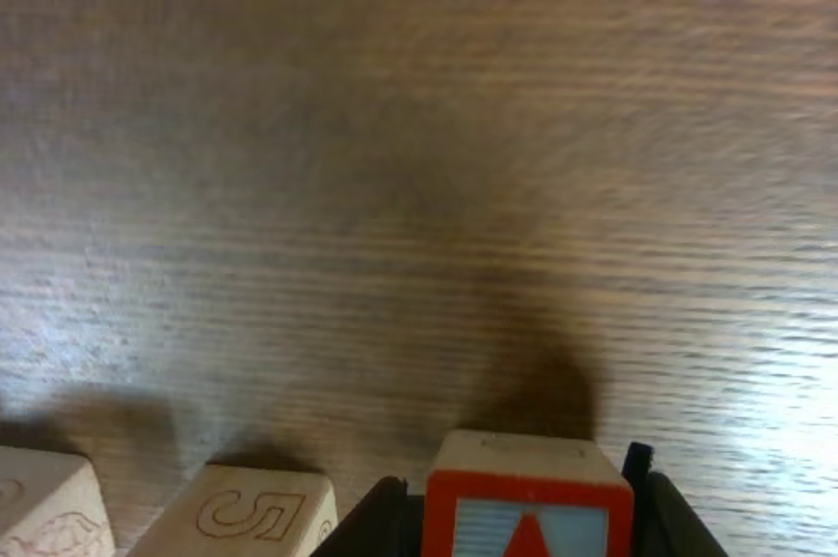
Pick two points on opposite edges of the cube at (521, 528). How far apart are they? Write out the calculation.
Actual size ~ 2.8 cm
Opposite edges: (425, 521), (630, 536)
Size in pixels = sqrt((630 - 425)**2 + (536 - 521)**2) = 206 px
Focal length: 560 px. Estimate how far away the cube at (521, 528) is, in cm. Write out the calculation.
Depth = focal length * actual size / size in pixels = 560 * 2.8 / 206 = 7.6 cm
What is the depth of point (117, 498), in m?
0.129
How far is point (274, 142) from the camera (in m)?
0.093
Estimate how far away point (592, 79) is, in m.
0.085
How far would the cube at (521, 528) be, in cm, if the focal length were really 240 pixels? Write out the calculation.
Depth = focal length * actual size / size in pixels = 240 * 2.8 / 206 = 3.3 cm
